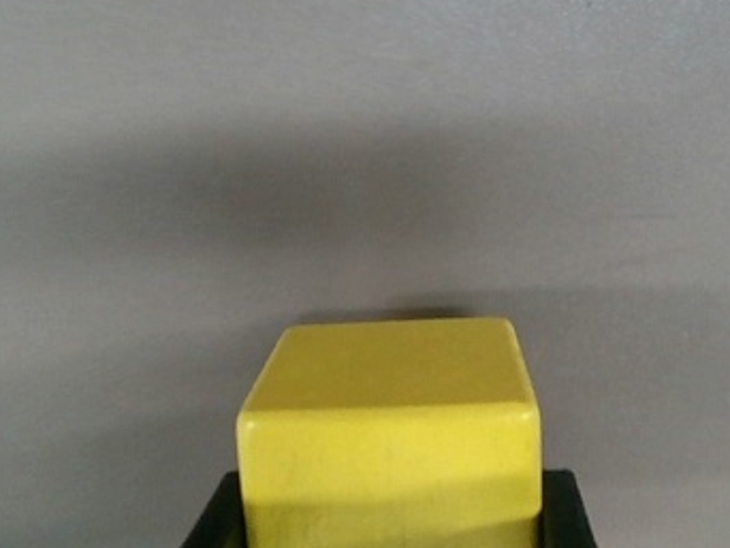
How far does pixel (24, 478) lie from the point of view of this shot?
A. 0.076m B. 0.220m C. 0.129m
B

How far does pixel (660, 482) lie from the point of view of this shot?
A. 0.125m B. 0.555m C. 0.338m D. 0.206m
D

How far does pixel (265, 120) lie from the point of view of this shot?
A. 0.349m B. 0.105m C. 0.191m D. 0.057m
C

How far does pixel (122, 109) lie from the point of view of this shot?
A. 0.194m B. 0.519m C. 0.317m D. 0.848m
A

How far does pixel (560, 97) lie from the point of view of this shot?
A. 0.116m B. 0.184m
B

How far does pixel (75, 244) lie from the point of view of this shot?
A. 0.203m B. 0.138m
A

